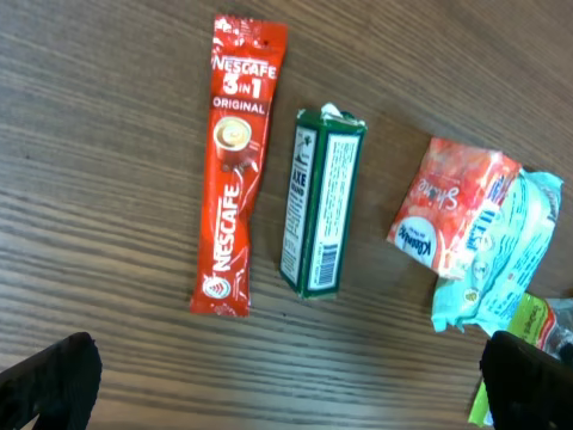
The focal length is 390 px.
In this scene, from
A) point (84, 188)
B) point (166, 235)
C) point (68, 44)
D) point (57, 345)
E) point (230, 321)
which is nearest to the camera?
point (57, 345)

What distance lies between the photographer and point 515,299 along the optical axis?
27.3 cm

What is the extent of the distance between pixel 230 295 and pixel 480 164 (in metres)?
0.153

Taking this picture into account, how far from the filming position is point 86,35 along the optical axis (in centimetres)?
16.5

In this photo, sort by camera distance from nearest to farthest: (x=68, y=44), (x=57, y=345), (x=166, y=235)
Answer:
(x=57, y=345) < (x=68, y=44) < (x=166, y=235)

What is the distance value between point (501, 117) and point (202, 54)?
0.659 feet

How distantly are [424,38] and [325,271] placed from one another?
0.144 meters

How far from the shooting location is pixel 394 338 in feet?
0.964

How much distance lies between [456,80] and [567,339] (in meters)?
0.256

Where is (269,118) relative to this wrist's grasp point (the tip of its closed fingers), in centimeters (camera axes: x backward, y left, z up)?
(-9.7, 0.9, 8.2)

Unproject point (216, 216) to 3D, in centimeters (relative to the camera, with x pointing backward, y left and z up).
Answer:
(-19.9, 3.6, -0.1)

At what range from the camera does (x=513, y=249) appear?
0.834 feet

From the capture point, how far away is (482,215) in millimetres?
207

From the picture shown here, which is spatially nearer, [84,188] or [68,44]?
[68,44]

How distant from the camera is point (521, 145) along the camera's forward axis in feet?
0.897

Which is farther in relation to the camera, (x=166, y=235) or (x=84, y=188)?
(x=166, y=235)

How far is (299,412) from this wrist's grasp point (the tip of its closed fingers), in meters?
0.220

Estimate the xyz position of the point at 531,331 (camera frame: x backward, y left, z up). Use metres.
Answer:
(-0.326, -0.211, -0.100)

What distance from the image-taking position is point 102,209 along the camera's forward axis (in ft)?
0.625

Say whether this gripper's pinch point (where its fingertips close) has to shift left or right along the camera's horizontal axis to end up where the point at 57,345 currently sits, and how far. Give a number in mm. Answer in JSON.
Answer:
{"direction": "left", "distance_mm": 50}

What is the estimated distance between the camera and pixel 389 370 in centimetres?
30.4

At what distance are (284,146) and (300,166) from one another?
0.019m

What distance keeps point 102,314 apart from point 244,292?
7.6 cm

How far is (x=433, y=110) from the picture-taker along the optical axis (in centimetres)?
23.8

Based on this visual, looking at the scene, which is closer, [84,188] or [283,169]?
[84,188]

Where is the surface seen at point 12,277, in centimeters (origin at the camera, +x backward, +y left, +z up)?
(-18.7, 13.2, -3.0)

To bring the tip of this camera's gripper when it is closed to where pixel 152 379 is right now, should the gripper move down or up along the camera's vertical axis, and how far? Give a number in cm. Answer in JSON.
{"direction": "down", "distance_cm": 6.5}
